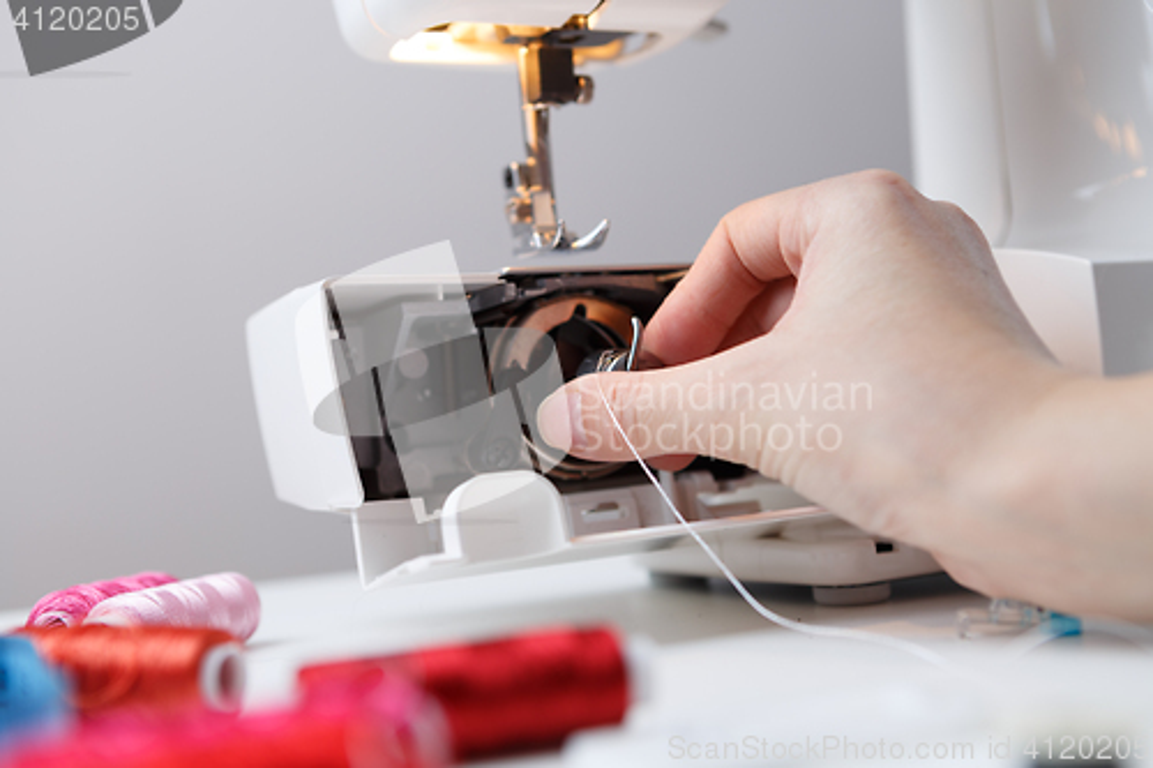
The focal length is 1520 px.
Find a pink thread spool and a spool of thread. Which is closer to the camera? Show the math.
Pink thread spool: pixel (187, 607), depth ≈ 40.5 cm
Spool of thread: pixel (510, 688), depth ≈ 26.3 cm
Depths: 26.3 < 40.5
Closer: spool of thread
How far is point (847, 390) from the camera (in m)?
0.347
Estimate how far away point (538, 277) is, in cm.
42.7
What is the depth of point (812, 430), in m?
0.353
